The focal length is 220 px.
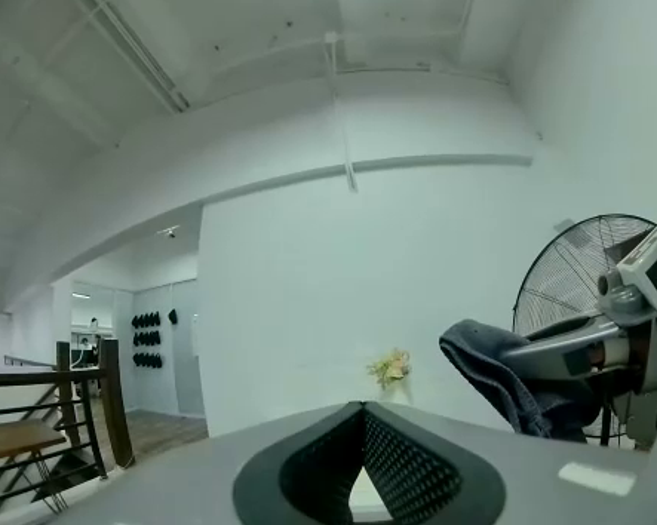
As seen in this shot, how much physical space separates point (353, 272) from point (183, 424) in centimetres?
382.7

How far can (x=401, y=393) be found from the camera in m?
0.78

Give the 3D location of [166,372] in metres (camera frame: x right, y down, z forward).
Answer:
(-2.696, 1.676, 3.014)

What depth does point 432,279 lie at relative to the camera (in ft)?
3.41

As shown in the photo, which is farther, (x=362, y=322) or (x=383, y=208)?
(x=383, y=208)

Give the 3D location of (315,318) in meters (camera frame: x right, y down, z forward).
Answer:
(-0.070, 0.275, 1.090)

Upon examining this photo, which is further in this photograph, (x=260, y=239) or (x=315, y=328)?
(x=260, y=239)

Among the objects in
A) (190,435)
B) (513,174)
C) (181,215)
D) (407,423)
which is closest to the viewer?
(407,423)

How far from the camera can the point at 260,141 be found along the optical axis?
148.8 cm

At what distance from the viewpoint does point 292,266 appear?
47.28 inches

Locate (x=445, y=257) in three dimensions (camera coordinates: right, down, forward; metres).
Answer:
(0.601, -0.040, 1.063)

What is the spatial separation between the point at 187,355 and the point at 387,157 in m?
3.68

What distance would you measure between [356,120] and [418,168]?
0.53 metres

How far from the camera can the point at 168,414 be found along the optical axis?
9.182 feet

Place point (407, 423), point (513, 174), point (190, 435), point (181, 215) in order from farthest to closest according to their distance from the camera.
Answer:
point (190, 435)
point (181, 215)
point (513, 174)
point (407, 423)

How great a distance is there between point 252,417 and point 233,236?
1032 mm

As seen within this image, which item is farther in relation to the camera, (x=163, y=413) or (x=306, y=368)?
(x=163, y=413)

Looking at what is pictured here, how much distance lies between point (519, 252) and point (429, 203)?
23.14 inches

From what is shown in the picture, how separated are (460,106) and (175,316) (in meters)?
4.35

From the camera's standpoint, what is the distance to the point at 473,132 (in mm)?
1221

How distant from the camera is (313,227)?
4.103 feet

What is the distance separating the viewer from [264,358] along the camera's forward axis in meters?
1.07

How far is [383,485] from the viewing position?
0.222 feet
